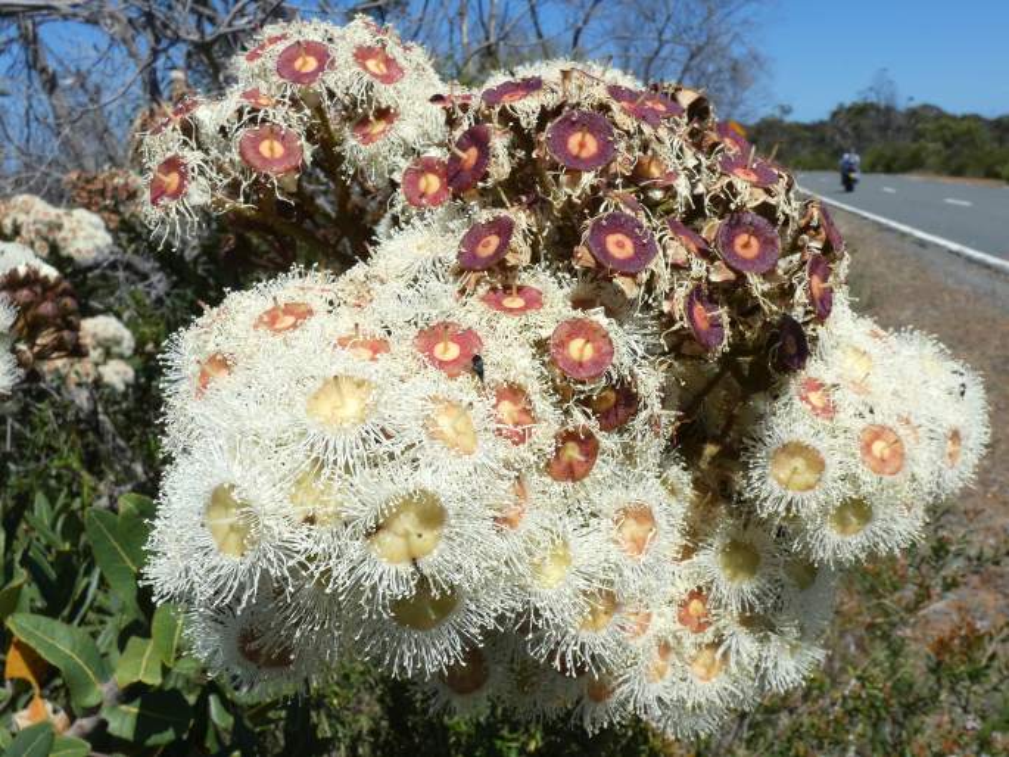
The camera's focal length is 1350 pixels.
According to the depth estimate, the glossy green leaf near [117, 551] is 47.7 centimetres from the camera.
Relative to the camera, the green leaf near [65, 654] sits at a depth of 45.5 centimetres.
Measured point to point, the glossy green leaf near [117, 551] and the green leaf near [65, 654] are 4.0 centimetres apart.
